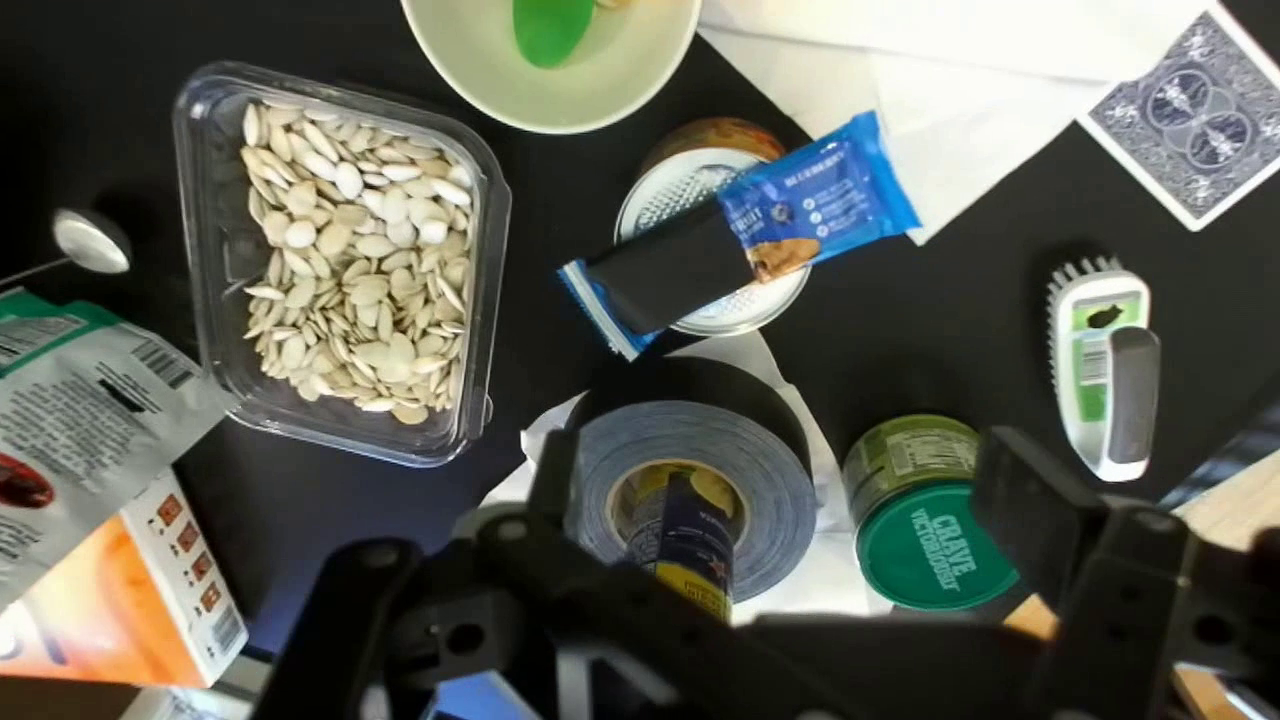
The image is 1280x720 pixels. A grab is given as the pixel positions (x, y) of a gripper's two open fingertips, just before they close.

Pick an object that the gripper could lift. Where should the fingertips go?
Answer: [[667, 106], [755, 289]]

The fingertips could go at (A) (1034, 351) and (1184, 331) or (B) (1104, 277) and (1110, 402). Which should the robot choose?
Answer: A

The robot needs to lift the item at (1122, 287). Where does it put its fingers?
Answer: [[1047, 382], [1168, 359]]

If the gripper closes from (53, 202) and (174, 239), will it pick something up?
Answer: Yes

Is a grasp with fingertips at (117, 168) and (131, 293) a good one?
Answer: No

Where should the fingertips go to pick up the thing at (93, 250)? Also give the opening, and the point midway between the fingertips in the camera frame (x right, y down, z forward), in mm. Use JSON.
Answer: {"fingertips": [[44, 205], [186, 247]], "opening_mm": 78, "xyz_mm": [-289, -75, 401]}

